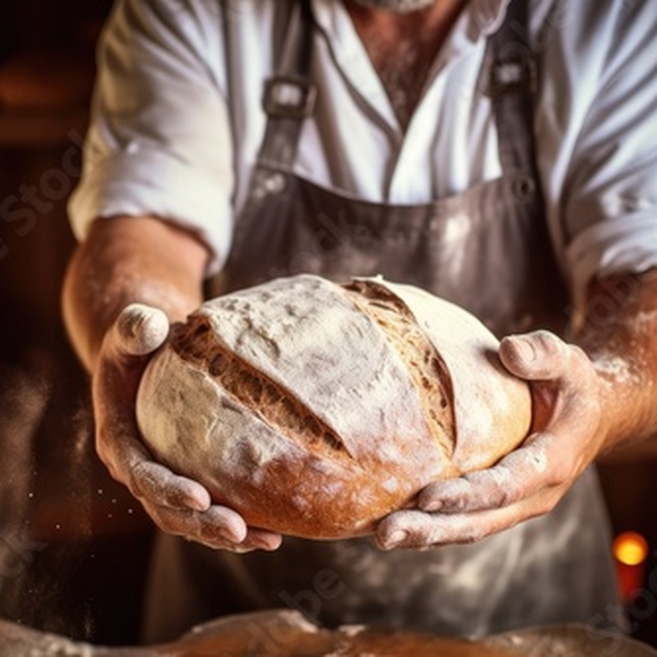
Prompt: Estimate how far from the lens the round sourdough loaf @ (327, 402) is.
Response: Looks like 119.7 cm.

